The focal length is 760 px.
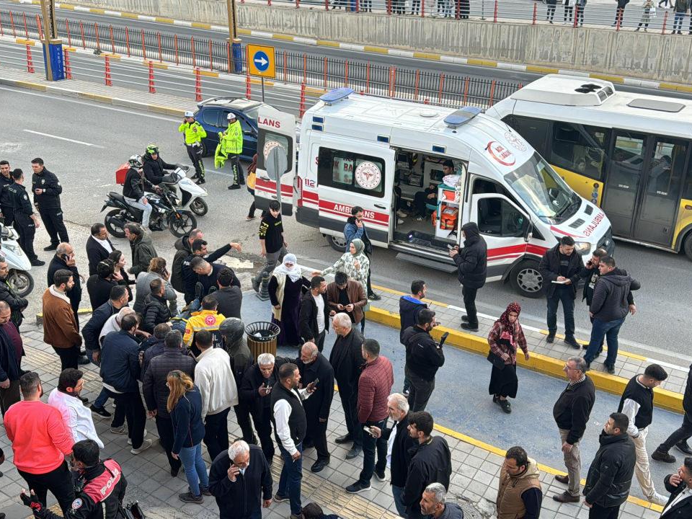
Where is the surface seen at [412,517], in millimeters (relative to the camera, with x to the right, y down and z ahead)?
(585, 2268, 6754)

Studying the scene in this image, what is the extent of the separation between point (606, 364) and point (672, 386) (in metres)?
0.82

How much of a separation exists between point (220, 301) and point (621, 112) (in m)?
8.49

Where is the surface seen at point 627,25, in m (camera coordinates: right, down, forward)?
(9.72, -8.09, 26.78)

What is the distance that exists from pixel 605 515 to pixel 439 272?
6.76 m

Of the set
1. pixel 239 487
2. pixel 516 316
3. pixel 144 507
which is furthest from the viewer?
pixel 516 316

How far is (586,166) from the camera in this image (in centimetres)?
1426

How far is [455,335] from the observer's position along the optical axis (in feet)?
35.9

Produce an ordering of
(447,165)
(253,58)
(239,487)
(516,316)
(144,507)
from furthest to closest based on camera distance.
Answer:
1. (253,58)
2. (447,165)
3. (516,316)
4. (144,507)
5. (239,487)

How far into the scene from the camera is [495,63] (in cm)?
2871

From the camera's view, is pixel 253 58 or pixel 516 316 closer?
pixel 516 316

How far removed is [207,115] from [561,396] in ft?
43.4

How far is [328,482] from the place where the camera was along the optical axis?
801cm

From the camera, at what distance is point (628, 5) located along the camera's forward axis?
29.8 m

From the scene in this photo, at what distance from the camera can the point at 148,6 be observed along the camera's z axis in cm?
3862

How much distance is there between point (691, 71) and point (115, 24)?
86.0 feet

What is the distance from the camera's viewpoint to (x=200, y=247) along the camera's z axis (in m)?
9.73

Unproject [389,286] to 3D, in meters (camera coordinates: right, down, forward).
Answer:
(0.74, 0.46, 12.99)

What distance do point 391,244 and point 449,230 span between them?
104cm

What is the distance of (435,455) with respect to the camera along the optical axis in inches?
253

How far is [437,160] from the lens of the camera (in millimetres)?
12888

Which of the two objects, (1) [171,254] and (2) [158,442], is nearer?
(2) [158,442]

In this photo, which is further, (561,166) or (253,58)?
(253,58)
